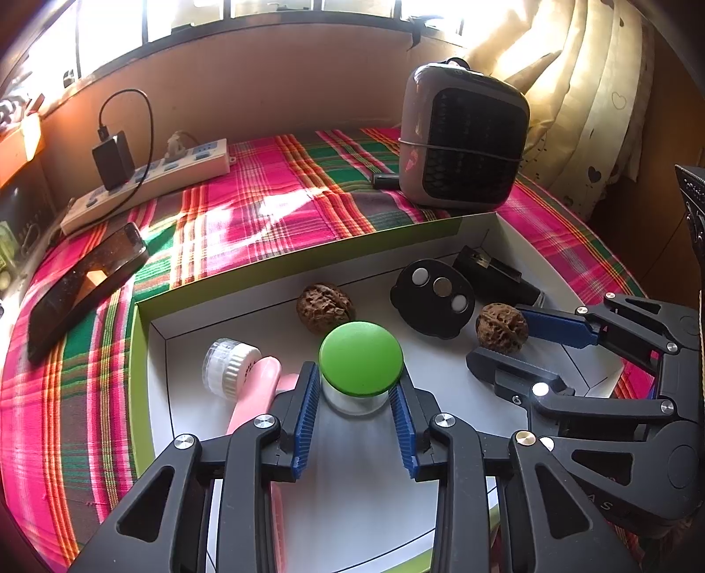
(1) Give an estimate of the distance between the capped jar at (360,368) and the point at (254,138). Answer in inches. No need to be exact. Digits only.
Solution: 17
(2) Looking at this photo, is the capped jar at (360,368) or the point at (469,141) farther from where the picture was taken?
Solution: point at (469,141)
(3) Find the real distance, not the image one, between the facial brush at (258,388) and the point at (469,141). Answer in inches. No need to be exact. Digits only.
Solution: 9
